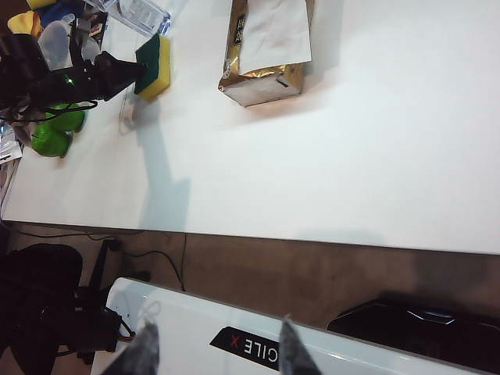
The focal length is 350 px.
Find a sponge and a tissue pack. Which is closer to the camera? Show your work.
Sponge: pixel (153, 54), depth ≈ 65.4 cm
Tissue pack: pixel (268, 83), depth ≈ 42.0 cm
Depths: 42.0 < 65.4
Answer: tissue pack
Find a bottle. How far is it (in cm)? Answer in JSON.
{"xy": [143, 16], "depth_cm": 66.3}
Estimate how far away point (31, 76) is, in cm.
55.7
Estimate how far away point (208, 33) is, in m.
0.599
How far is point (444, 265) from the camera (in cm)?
101.1
